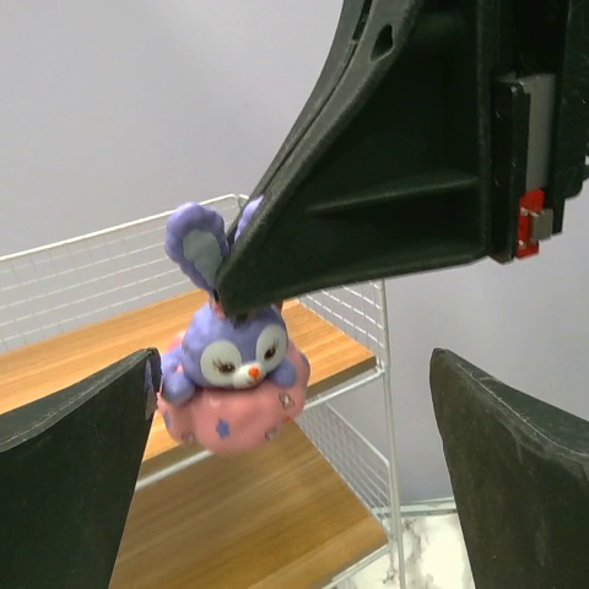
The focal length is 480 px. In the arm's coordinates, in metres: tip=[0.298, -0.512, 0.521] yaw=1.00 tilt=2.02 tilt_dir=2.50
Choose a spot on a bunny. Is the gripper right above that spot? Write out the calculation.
Bunny: pixel (231, 376)
Going straight down, the gripper lands at: (293, 360)
Error right in the image ~ -0.019 m
Error up in the image ~ -0.003 m
Image right, in the arm's axes = (cos(yaw), sin(yaw)) = (cos(1.00), sin(1.00)) = (0.540, 0.841)
Image up, in the arm's axes = (-sin(yaw), cos(yaw)) = (-0.841, 0.540)
Move = error right * image right + error up * image up = -0.019 * (0.540, 0.841) + (-0.003) * (-0.841, 0.540) = (-0.008, -0.018) m
Goal = tip + move = (0.298, -0.512) + (-0.008, -0.018) = (0.290, -0.530) m
Length of the move = sqrt((-0.008)**2 + (-0.018)**2) = 0.01970 m
Lined up (within 0.02 m)? 0.01970 < 0.02, so yes
